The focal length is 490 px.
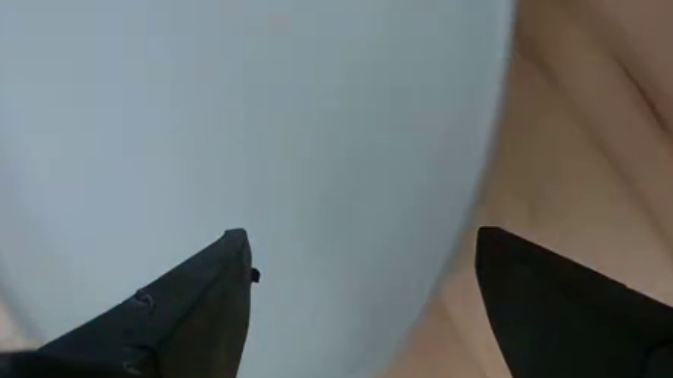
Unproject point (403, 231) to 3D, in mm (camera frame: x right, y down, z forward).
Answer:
(19, 12, 141)

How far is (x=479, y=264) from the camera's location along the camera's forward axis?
0.11m

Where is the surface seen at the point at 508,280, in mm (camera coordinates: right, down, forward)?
(32, 17, 93)

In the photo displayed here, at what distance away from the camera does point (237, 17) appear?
0.15 meters

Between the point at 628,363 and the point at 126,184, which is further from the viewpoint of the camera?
the point at 126,184

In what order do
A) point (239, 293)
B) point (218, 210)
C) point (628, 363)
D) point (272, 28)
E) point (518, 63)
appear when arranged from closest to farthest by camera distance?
point (628, 363), point (239, 293), point (518, 63), point (272, 28), point (218, 210)

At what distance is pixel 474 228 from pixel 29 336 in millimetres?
249

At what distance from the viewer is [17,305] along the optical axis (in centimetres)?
26.3

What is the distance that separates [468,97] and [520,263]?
0.05 m

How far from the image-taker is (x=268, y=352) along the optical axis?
7.05 inches

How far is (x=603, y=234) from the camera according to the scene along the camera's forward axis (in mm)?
115

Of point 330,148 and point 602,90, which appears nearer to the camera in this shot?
point 602,90

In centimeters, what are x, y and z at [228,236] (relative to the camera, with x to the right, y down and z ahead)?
(-2.2, 1.0, 10.1)

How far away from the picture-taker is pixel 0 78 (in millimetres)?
227

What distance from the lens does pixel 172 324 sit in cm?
6.5

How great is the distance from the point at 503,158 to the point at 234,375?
3.12 inches

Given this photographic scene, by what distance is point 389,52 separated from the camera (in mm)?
130

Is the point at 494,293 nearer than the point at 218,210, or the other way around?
the point at 494,293

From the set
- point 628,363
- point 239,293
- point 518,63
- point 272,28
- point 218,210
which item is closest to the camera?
point 628,363

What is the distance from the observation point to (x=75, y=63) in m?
0.20

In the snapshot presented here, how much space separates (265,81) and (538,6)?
8.0 centimetres

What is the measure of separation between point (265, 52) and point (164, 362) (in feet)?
0.36

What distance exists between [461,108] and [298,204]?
0.196ft
